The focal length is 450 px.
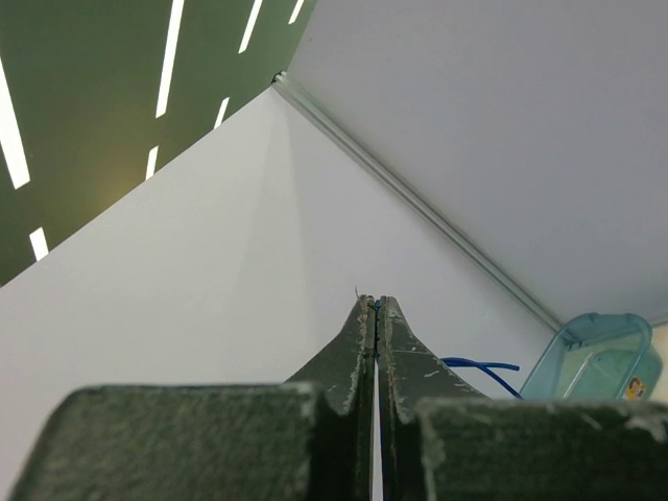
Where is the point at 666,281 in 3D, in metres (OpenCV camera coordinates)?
(0.668, 0.062, 0.838)

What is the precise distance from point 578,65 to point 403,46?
313mm

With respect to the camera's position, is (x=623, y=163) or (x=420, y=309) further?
(x=420, y=309)

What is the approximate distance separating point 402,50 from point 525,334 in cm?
70.3

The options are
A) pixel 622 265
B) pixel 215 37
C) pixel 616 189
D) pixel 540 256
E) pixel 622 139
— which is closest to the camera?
pixel 622 139

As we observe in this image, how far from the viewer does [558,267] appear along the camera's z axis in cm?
96.6

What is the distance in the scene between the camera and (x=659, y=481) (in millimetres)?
28

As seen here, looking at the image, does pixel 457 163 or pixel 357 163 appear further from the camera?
pixel 357 163

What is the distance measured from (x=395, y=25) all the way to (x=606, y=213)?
53.5 cm

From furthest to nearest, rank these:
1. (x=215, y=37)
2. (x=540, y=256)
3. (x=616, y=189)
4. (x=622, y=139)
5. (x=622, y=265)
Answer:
(x=215, y=37), (x=540, y=256), (x=622, y=265), (x=616, y=189), (x=622, y=139)

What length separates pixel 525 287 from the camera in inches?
41.68

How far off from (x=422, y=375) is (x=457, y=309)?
961 mm

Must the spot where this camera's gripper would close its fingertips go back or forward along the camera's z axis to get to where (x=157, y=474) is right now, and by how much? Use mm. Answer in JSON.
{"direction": "back", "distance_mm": 115}

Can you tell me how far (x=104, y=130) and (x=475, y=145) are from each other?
2.75 meters

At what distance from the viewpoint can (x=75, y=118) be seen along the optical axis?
8.799ft

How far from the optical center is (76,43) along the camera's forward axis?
235.2cm

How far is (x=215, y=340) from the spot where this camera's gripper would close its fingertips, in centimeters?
67.0

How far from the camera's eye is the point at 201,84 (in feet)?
11.42

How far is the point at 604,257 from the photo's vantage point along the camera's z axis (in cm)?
88.3

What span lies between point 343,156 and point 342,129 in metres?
0.06

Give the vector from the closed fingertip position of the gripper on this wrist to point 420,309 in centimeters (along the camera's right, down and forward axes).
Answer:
(17.2, 10.7, 80.8)

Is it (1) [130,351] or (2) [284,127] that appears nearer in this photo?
(1) [130,351]

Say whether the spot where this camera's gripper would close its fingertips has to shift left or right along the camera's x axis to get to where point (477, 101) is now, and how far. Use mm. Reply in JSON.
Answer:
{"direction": "right", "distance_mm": 255}

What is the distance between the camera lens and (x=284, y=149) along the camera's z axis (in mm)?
988

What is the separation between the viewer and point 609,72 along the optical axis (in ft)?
2.18

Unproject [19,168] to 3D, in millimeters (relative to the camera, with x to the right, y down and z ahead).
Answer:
(-1690, -443, 2590)

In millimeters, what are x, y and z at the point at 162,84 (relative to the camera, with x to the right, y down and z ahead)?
(-1131, -1107, 3103)
